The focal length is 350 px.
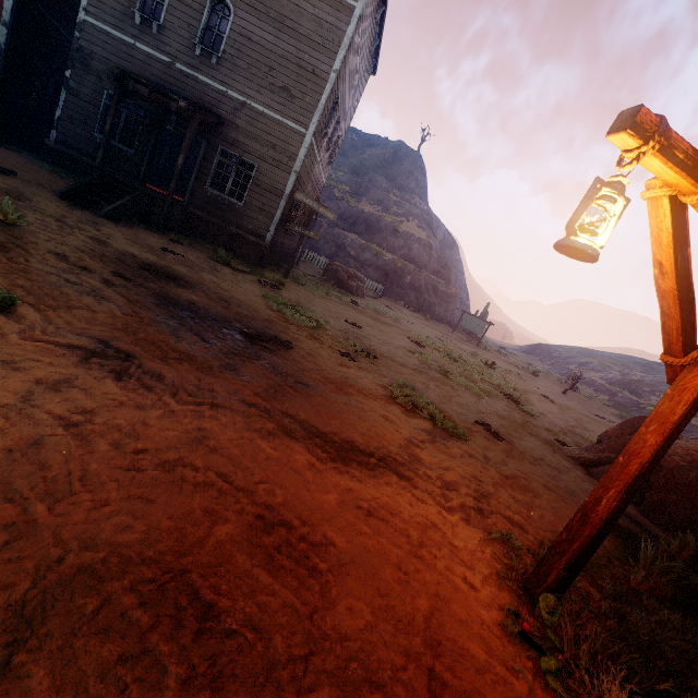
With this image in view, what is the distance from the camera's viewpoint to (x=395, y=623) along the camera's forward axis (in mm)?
2104

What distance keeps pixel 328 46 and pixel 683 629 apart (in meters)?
15.4

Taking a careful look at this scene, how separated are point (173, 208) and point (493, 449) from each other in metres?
11.8

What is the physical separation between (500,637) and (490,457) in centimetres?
345

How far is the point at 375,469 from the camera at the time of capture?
12.0 ft

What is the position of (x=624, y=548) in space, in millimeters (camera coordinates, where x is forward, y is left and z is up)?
(4598, -3628, -2622)

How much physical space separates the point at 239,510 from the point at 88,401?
4.72ft

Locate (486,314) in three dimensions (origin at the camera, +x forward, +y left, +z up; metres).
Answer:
(36.75, -14.53, 3.62)

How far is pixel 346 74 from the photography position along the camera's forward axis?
13.1 metres

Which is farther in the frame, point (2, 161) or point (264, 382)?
point (2, 161)

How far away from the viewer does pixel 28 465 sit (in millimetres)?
1986

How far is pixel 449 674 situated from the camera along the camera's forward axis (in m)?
1.94

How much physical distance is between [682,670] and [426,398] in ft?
15.7

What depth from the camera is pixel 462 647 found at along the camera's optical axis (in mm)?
2156

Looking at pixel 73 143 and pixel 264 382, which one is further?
pixel 73 143

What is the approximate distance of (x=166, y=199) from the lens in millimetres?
10805

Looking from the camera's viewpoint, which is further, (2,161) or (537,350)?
(537,350)

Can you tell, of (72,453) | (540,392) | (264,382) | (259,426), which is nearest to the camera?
(72,453)

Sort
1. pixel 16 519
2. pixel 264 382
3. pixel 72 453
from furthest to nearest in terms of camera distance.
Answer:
pixel 264 382
pixel 72 453
pixel 16 519

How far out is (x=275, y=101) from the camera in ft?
38.8

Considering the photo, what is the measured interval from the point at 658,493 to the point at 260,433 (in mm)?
7333

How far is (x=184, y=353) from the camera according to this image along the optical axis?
4.14 m

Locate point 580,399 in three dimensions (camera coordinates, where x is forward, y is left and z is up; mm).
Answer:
(25078, -16653, -3644)
